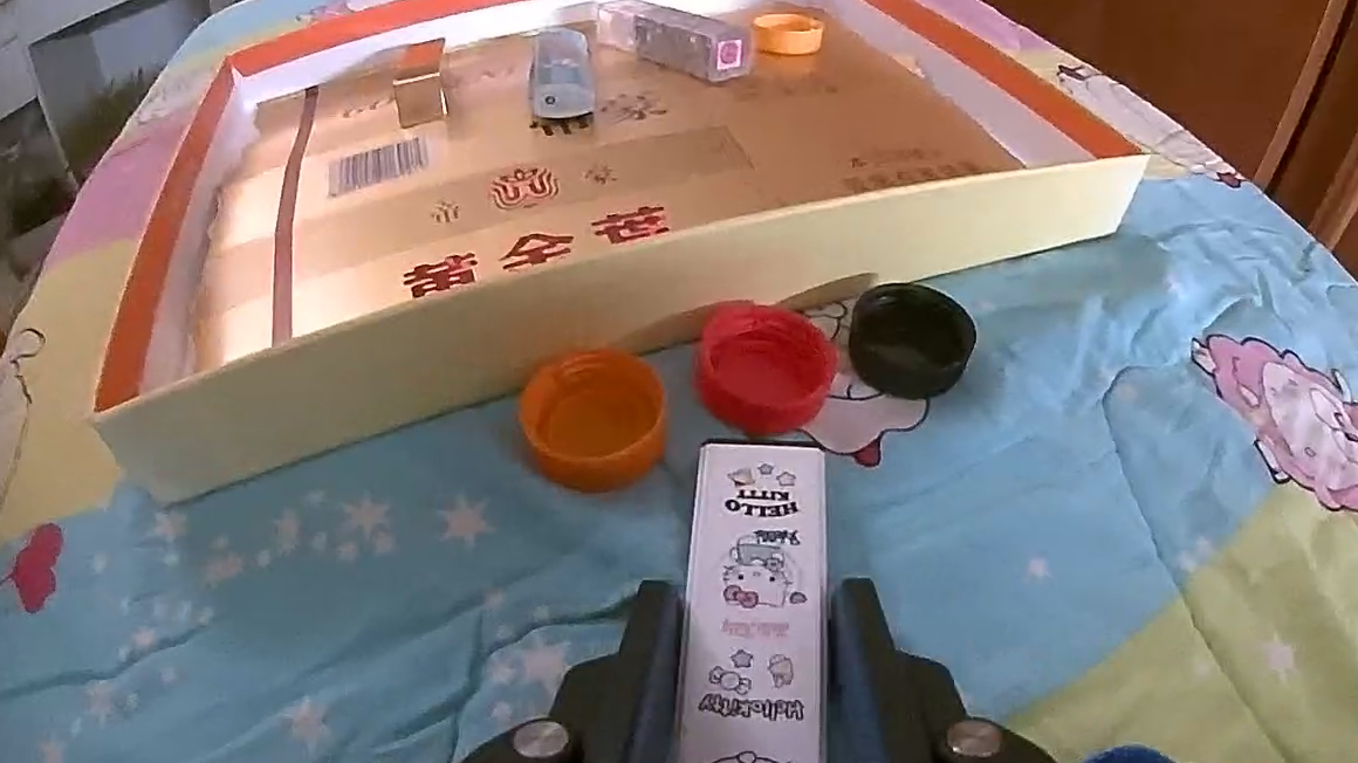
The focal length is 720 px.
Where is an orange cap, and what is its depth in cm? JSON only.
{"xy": [594, 409], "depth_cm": 14.9}
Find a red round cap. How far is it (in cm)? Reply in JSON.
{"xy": [763, 362], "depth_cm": 16.0}
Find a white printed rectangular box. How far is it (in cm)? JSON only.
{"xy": [750, 731], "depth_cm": 10.7}
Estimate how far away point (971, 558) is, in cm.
14.0
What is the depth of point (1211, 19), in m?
0.46
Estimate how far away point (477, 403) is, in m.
0.15
